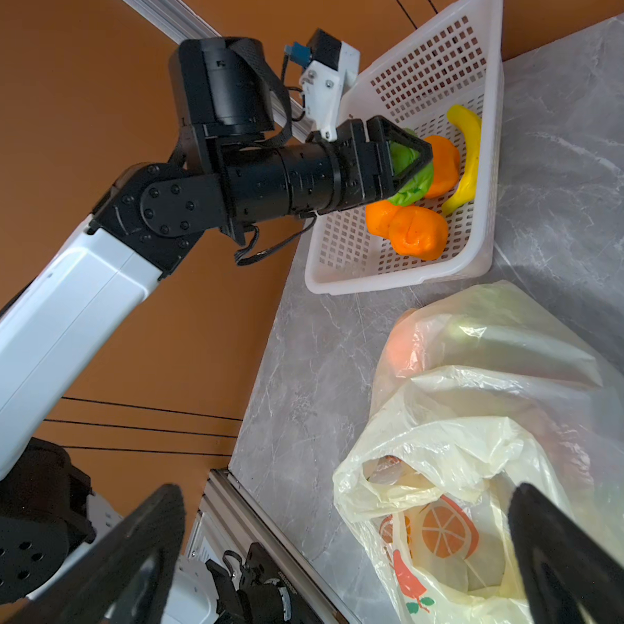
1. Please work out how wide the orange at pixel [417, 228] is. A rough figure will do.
A gripper closing on the orange at pixel [417, 228] needs an opening of about 7 centimeters.
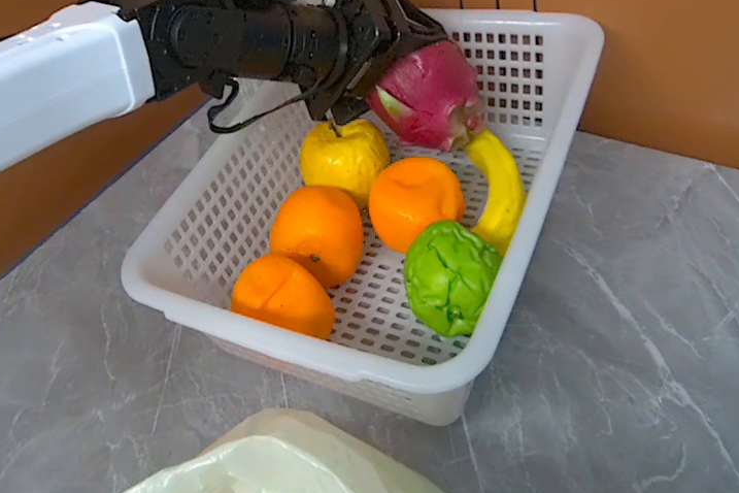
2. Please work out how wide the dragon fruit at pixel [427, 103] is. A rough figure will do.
A gripper closing on the dragon fruit at pixel [427, 103] needs an opening of about 8 centimeters.
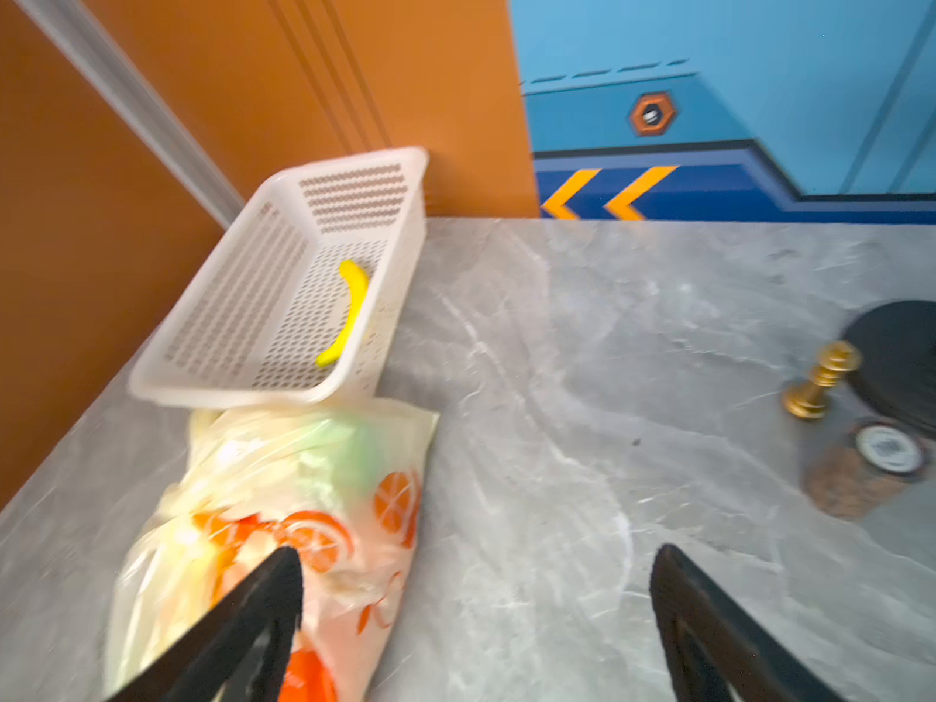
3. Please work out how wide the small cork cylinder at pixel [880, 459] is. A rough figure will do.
A gripper closing on the small cork cylinder at pixel [880, 459] needs an opening of about 4 centimeters.
